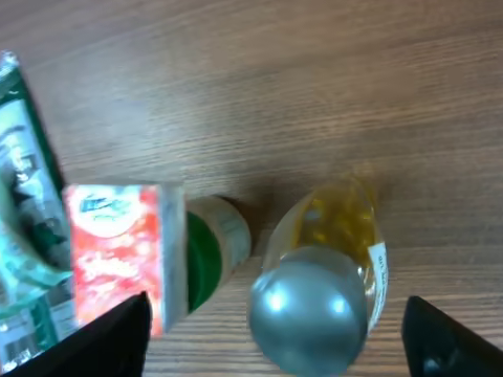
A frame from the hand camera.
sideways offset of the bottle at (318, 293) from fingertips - right: 0.01 m
